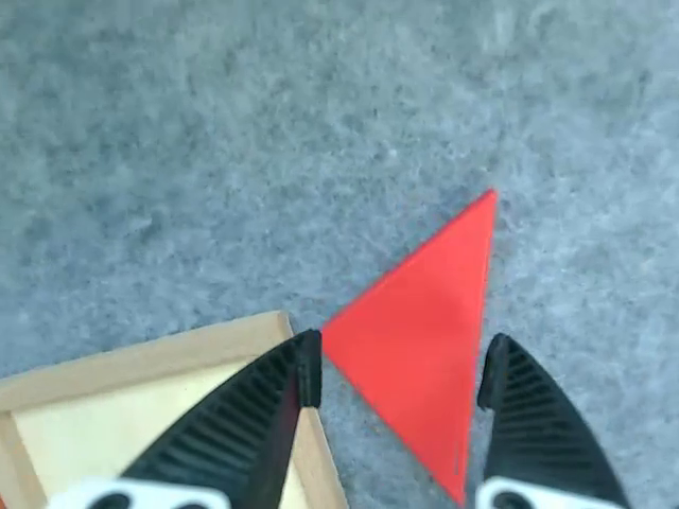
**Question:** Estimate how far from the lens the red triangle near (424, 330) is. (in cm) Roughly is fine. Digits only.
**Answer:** 14

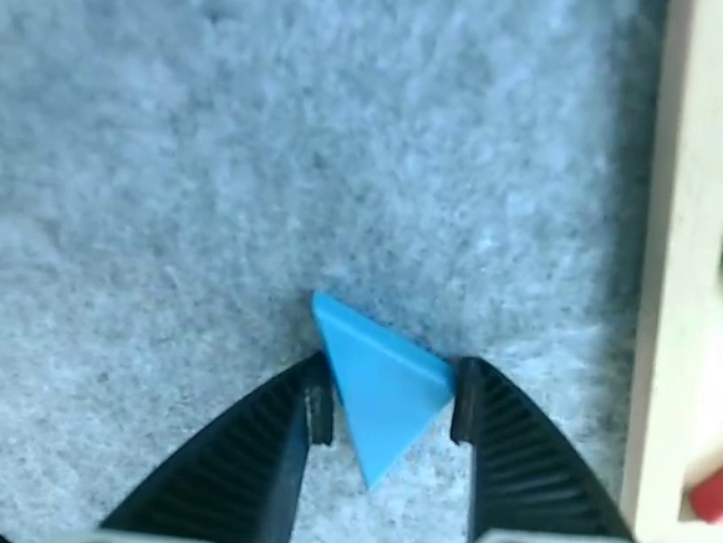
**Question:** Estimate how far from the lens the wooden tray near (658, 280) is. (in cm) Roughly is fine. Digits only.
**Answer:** 10

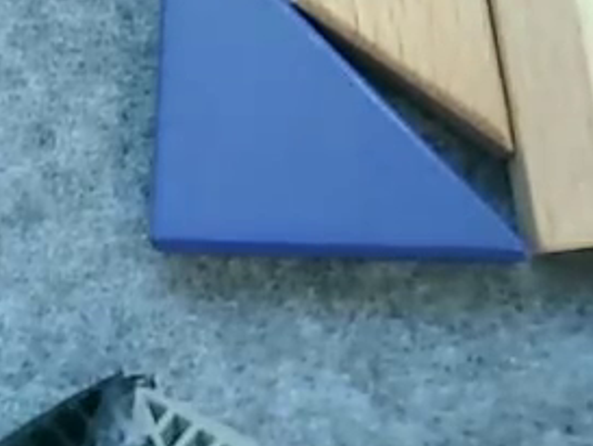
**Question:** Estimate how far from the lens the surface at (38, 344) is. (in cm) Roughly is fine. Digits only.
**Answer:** 13

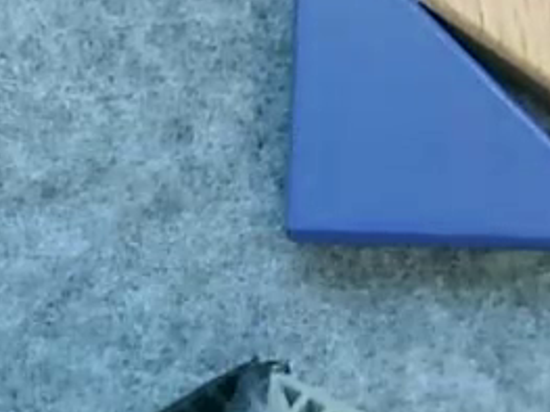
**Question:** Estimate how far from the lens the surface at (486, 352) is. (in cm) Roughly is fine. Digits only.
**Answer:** 13

